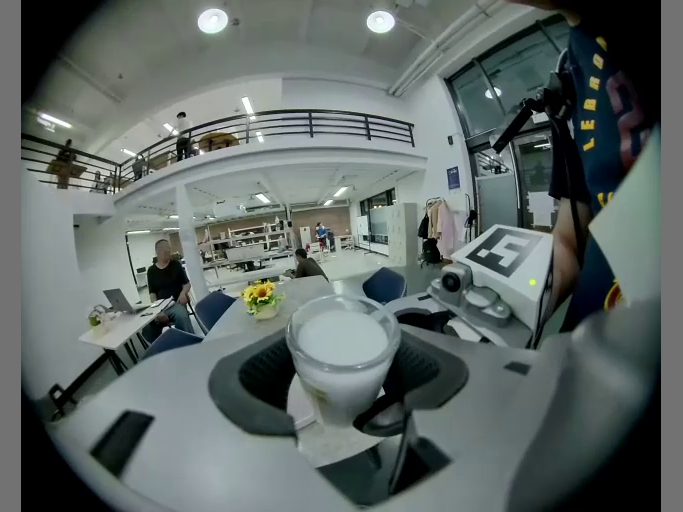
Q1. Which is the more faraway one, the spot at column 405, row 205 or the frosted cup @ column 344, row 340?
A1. the spot at column 405, row 205

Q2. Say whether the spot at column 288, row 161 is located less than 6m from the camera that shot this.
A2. yes

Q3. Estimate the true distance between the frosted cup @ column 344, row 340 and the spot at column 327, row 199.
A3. ~5.66m

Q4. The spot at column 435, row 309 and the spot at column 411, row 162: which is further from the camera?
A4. the spot at column 411, row 162

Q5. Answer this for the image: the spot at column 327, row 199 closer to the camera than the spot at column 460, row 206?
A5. no

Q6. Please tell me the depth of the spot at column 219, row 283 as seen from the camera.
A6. ~2.71m

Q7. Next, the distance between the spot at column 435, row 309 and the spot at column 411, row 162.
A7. ~4.05m

